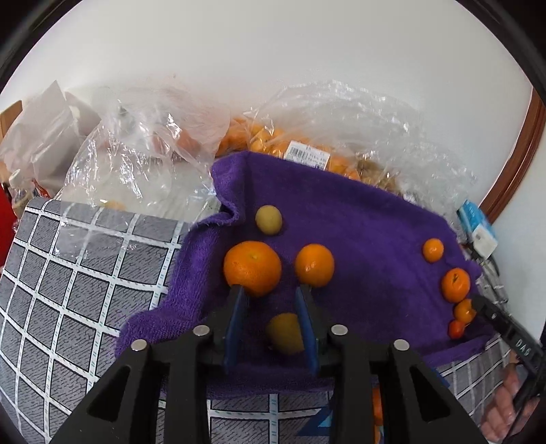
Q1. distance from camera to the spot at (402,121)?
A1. Looks like 20.5 centimetres.

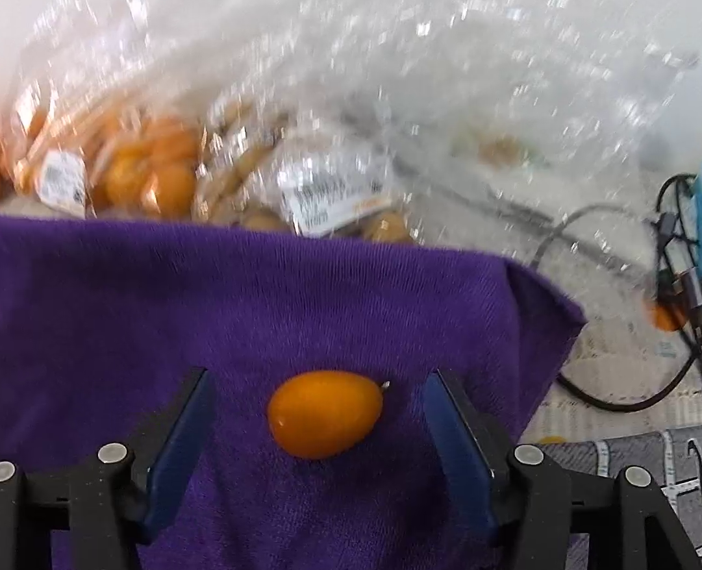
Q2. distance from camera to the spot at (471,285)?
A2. Looks like 15.3 centimetres.

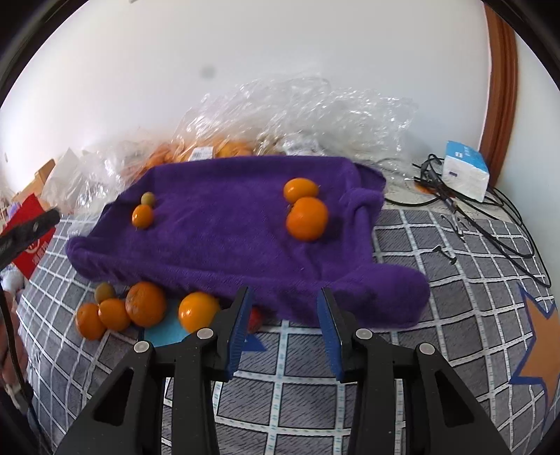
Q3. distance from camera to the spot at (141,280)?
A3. Looks like 16.2 centimetres.

